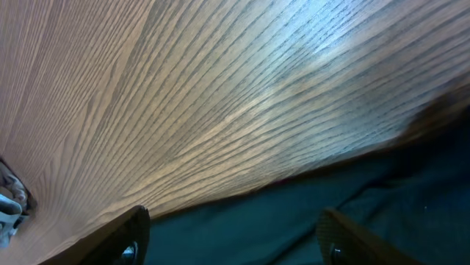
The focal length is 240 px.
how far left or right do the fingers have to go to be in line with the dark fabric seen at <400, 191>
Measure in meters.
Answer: The lateral offset of the dark fabric seen at <400, 191> from the gripper fingertips is 0.12 m right.
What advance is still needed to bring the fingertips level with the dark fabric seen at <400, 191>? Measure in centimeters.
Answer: Looking down the gripper's axis, the fingertips are behind the dark fabric seen at <400, 191> by 7 cm.
